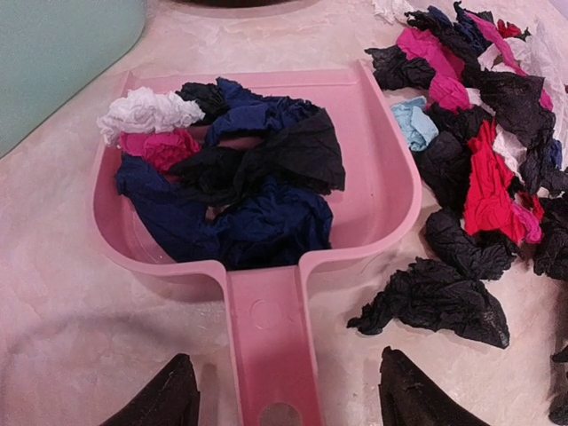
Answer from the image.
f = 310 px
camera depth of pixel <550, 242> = 0.130 m
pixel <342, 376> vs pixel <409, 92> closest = pixel <342, 376>
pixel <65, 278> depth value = 0.123 m
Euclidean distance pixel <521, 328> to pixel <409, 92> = 0.159 m
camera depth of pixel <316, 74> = 0.180 m
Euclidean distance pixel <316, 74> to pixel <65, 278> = 0.180 m
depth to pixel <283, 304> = 0.103 m
